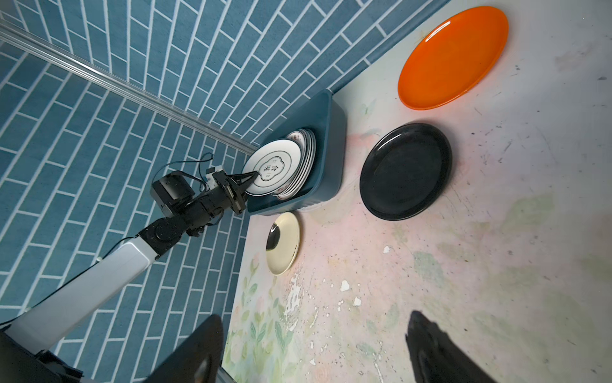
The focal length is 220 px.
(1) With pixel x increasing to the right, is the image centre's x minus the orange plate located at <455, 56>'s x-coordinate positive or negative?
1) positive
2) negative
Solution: 2) negative
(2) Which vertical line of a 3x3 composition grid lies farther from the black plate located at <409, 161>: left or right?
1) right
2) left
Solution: 2) left
